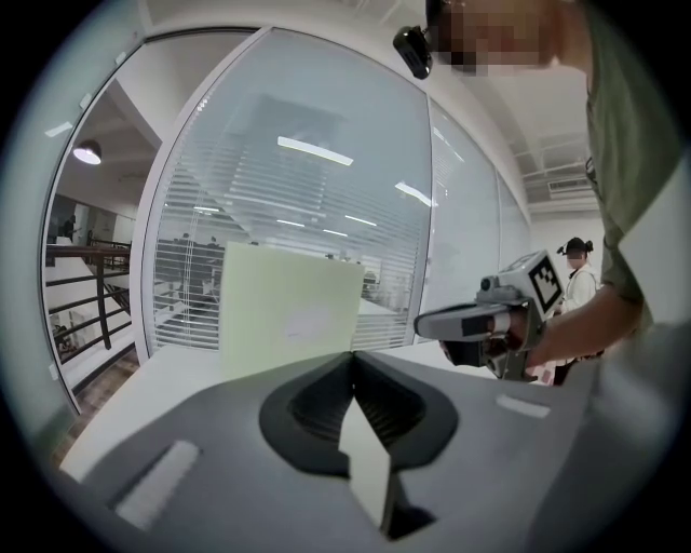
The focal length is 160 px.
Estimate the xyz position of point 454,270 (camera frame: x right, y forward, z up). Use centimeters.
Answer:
(58.9, 80.1, 2.1)

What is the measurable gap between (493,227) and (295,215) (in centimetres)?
153.4

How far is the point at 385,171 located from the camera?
0.60 metres

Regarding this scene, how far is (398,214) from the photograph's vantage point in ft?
2.08

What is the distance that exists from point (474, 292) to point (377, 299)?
812 millimetres

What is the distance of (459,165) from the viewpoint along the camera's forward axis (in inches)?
31.87

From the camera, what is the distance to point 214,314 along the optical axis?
40.6 cm

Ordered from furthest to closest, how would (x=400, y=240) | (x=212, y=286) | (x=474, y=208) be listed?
(x=474, y=208) → (x=400, y=240) → (x=212, y=286)

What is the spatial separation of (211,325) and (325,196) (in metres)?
0.56

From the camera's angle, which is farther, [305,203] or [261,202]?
[305,203]

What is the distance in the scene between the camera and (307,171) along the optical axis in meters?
0.48

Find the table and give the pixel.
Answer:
(147, 373)

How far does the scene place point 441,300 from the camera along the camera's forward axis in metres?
0.76

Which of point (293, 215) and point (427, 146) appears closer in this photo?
point (293, 215)

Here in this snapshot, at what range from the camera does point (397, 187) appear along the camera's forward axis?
0.62m

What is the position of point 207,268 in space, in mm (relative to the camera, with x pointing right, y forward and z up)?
(-410, 392, 17)

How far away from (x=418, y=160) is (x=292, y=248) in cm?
72.4

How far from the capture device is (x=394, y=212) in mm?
626

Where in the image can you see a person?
(578, 271)
